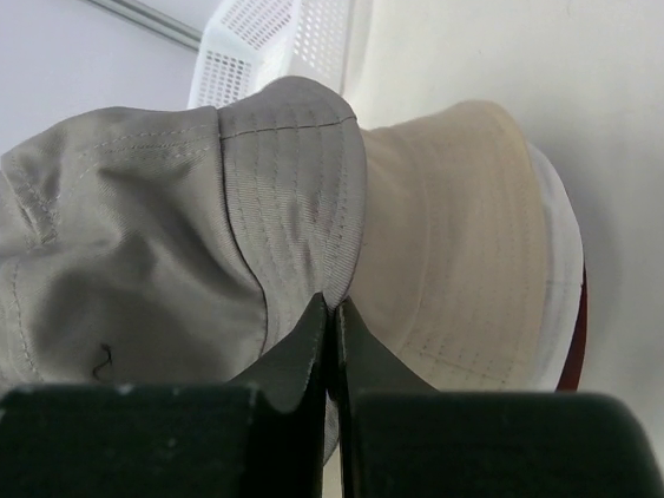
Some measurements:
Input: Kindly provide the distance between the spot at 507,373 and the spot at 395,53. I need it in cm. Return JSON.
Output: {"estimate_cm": 42.7}
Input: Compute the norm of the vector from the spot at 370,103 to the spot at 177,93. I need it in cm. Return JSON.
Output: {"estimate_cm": 49.6}
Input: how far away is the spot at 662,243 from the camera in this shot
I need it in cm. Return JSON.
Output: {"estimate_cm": 27.1}
